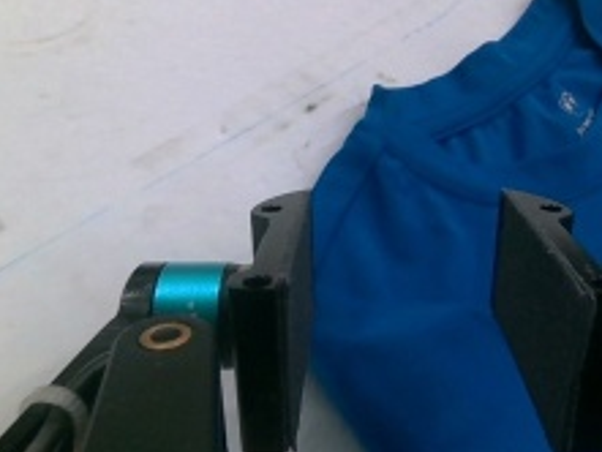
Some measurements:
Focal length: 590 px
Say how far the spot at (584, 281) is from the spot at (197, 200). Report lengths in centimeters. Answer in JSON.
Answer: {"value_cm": 11.3}
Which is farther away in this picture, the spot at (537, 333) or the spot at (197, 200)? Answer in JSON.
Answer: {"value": "spot at (197, 200)"}
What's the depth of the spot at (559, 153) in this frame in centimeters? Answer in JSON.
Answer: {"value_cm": 19.1}
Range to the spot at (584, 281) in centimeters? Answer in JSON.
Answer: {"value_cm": 7.5}
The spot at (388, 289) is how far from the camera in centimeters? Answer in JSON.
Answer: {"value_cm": 15.5}
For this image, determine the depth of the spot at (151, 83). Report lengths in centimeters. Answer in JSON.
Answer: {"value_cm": 18.6}
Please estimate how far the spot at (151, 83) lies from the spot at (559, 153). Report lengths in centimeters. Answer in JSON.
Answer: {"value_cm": 13.4}
